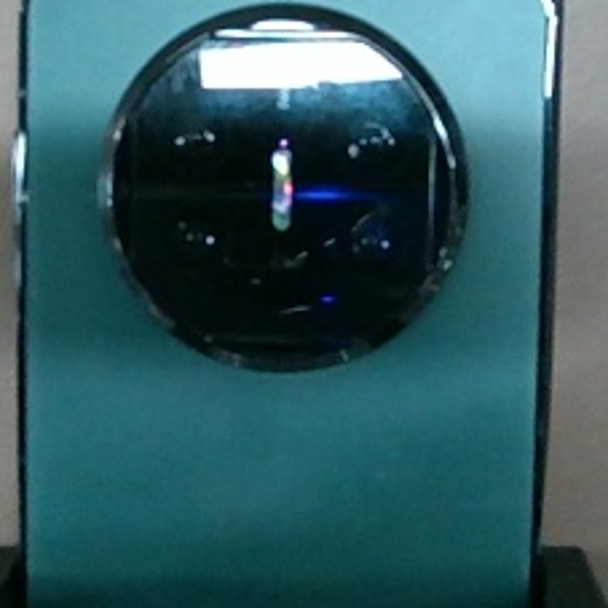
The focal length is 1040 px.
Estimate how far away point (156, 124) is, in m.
0.12
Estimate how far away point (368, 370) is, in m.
0.13
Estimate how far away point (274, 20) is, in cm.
11.9
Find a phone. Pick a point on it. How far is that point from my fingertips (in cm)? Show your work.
Where the fingertips would meet: pixel (280, 586), depth ~ 16.4 cm
Phone: pixel (287, 167), depth ~ 11.8 cm
Ahead = object depth - fingertip depth = 11.8 - 16.4 = -4.6 cm
Right of the fingertips ~ 0.4 cm
Down from the fingertips ~ -6.5 cm
Total distance = sqrt(ahead**2 + right**2 + down**2) = sqrt((-4.6)**2 + 0.4**2 + (-6.5)**2) = 8.0 cm
